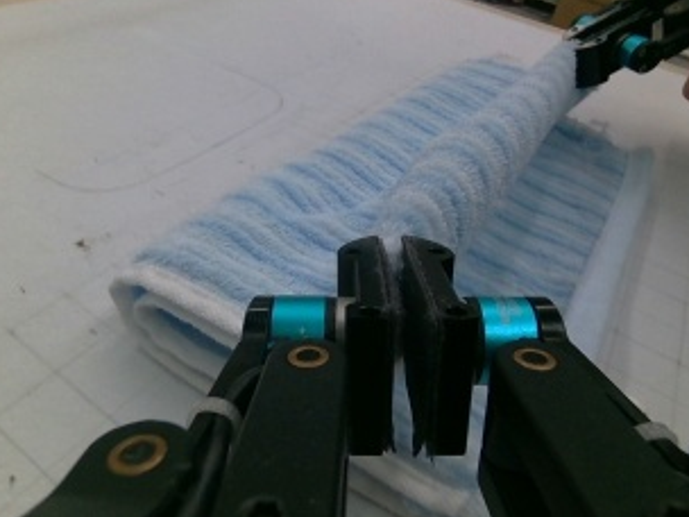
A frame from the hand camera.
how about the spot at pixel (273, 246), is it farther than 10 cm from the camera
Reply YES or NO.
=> YES.
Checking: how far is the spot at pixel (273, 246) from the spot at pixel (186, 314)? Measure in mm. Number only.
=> 56
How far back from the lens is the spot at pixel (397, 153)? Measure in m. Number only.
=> 0.251
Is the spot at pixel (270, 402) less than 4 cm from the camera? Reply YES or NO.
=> NO.
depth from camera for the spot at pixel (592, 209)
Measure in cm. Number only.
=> 25.8
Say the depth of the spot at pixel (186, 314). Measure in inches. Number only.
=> 5.2
